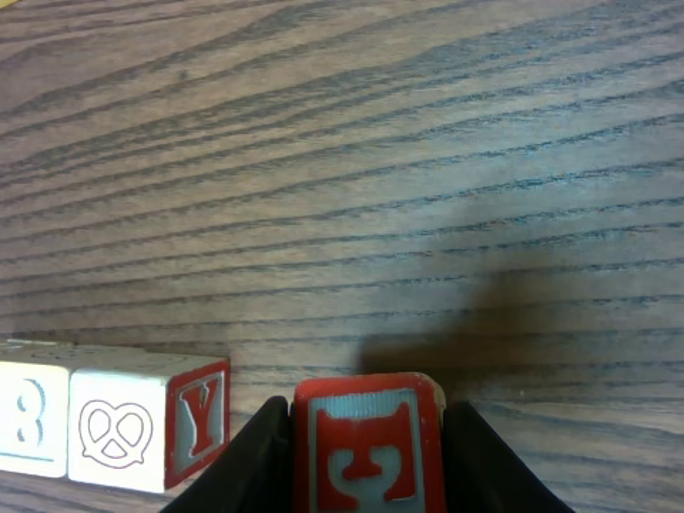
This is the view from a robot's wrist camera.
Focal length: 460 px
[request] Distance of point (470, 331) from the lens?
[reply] Point (470, 331) has a depth from the camera of 126mm.
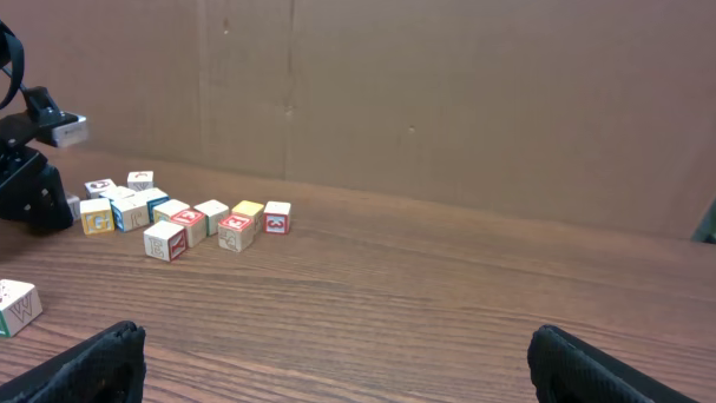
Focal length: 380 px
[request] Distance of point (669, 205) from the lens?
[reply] Point (669, 205) has a depth from the camera of 592mm.
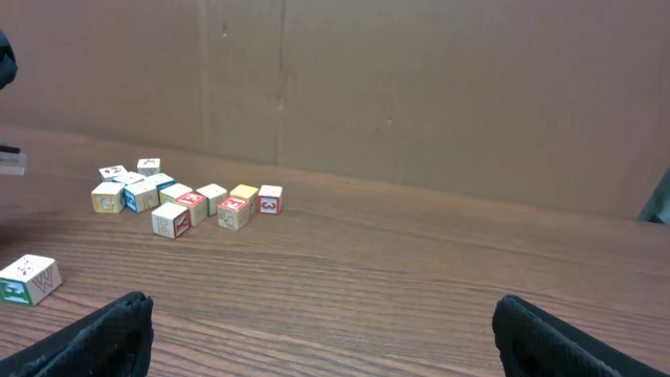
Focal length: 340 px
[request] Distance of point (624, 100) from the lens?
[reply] Point (624, 100) has a depth from the camera of 521mm.
